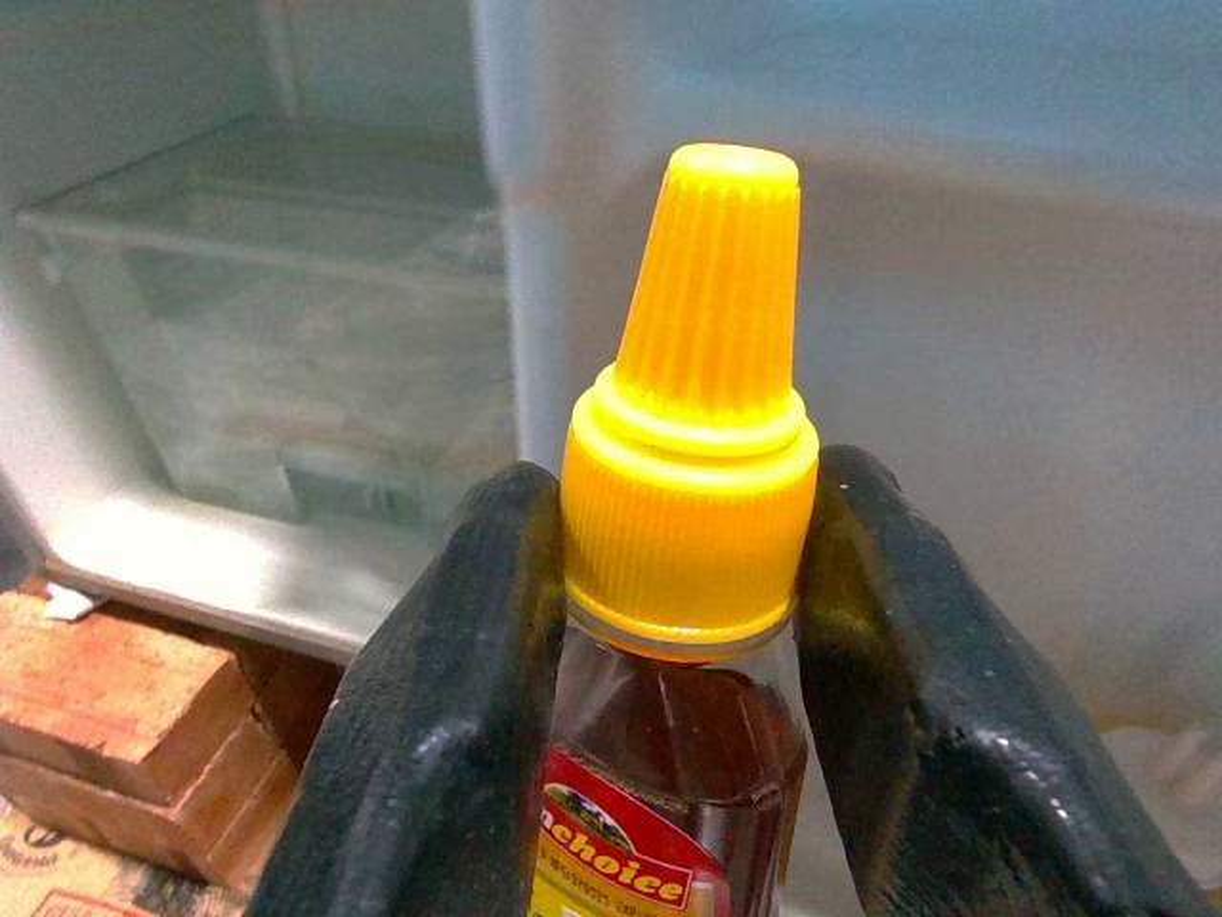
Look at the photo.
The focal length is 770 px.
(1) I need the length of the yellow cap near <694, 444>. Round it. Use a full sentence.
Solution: Based on the photo, the length of the yellow cap near <694, 444> is estimated at 2 inches.
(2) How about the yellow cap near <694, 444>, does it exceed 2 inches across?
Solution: nope
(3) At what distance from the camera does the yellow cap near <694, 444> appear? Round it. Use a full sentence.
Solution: The camera is separated from the yellow cap near <694, 444> by 3 inches.
